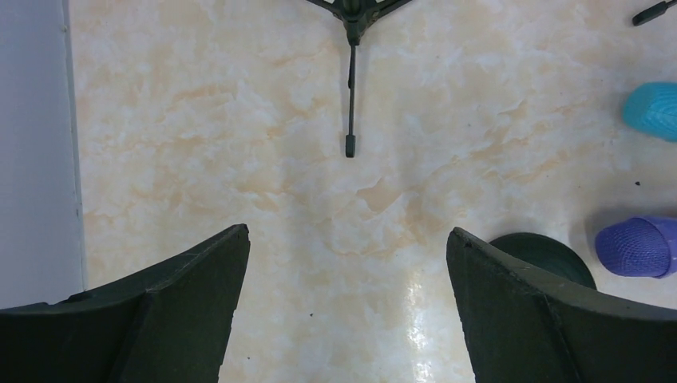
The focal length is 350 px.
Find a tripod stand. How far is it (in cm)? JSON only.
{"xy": [354, 15], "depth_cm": 29.6}
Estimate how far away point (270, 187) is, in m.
0.35
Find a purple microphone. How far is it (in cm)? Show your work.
Position in the image: (635, 243)
Edges: (635, 217), (635, 276)
Apparent size = 276 - 217 = 59 px
Actual size ≈ 4.6 cm
Depth = focal length · actual size / apparent size = 350 · 4.6 / 59 = 27.3 cm
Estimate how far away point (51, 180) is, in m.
0.39
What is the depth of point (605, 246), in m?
0.28
